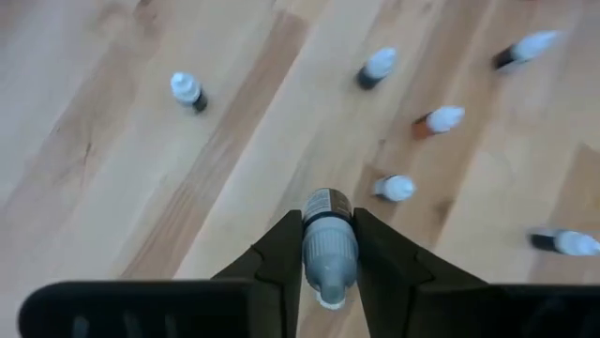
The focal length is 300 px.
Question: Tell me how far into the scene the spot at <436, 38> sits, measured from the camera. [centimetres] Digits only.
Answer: 26.9

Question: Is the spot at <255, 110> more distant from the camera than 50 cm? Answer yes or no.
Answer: no

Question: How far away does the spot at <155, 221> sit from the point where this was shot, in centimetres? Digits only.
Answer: 21.8

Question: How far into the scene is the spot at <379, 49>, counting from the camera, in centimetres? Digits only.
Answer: 25.9

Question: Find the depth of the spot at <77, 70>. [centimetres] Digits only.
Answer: 21.8

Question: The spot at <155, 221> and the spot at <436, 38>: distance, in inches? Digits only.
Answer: 11.0

